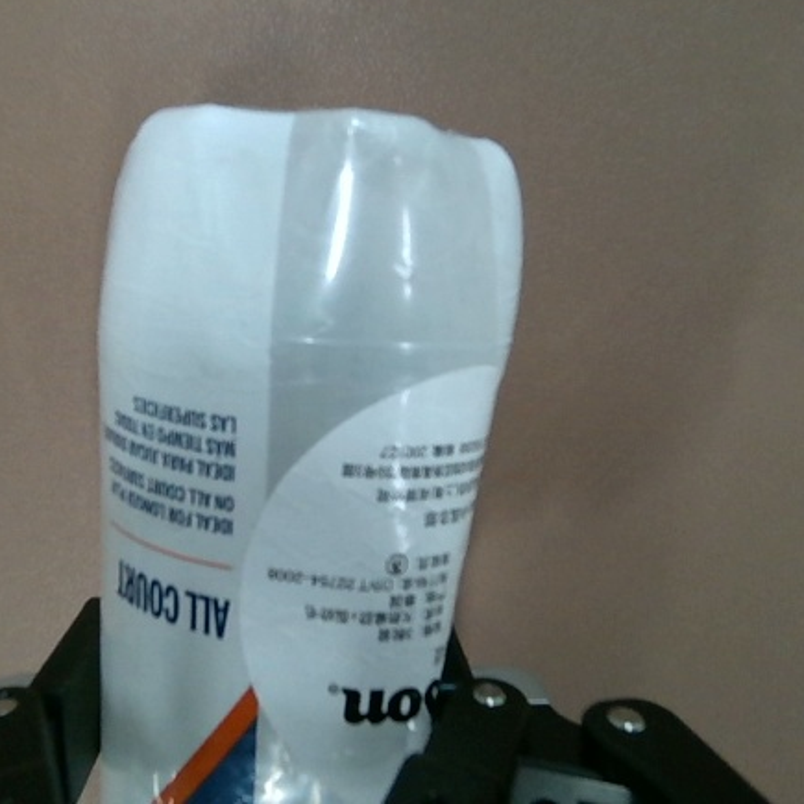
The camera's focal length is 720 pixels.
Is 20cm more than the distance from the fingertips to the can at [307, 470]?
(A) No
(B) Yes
(B) Yes
